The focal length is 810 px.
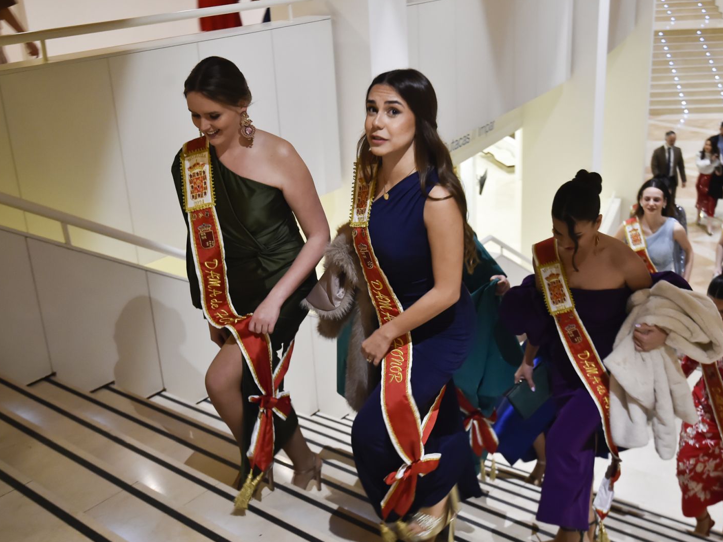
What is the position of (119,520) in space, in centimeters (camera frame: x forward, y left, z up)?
(284, 84, -87)

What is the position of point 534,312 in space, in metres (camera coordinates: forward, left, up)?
(3.25, -0.70, -0.17)

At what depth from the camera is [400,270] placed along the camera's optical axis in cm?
266

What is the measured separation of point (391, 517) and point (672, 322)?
1244 mm

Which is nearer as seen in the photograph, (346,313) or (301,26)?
(346,313)

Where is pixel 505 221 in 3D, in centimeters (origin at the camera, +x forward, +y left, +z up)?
(1523, -272, 93)

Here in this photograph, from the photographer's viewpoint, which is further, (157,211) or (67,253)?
(157,211)

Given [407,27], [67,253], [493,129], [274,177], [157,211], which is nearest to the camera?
[274,177]

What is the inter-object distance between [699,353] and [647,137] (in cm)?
1604

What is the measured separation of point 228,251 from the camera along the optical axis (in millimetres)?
2919

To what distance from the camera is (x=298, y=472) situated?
3.38 m

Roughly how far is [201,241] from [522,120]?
8945 mm

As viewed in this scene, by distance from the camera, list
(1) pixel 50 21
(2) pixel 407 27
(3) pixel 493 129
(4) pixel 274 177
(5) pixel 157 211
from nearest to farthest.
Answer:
(4) pixel 274 177, (5) pixel 157 211, (2) pixel 407 27, (1) pixel 50 21, (3) pixel 493 129

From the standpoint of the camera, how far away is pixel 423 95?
254 cm

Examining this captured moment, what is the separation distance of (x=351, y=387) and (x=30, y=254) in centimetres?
182

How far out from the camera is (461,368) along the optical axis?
11.2 feet

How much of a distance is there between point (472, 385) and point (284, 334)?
90cm

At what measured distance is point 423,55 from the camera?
6776 mm

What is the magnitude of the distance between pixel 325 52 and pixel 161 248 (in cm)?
218

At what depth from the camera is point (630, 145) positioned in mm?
14319

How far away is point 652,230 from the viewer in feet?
20.6

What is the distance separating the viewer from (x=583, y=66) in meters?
10.2
